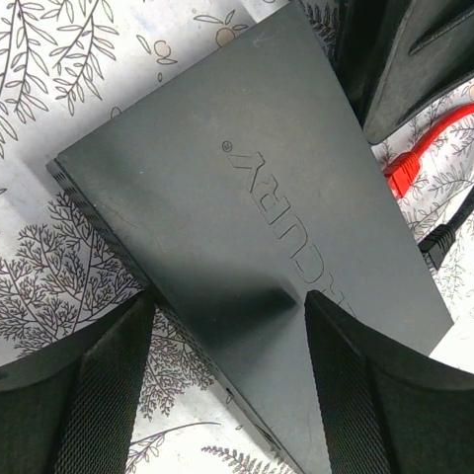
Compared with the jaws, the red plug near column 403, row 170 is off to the right.
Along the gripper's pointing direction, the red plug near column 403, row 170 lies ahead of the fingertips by 2.8 in.
